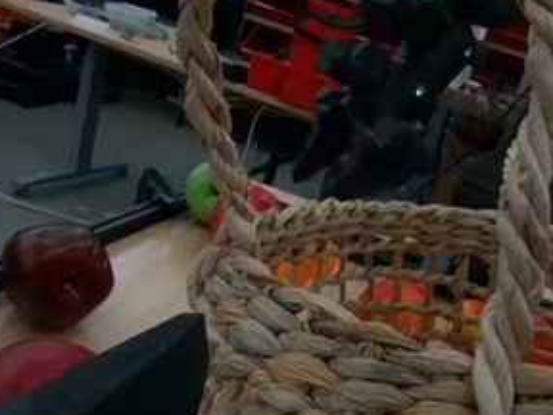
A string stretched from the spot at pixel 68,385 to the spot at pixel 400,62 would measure 52.0 centimeters.
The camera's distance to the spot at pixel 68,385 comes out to 8.0 centimeters.
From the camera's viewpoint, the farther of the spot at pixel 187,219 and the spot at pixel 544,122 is the spot at pixel 187,219.
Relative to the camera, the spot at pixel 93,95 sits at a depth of 324.4 centimeters.
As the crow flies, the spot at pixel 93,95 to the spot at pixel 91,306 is 290.6 centimeters.
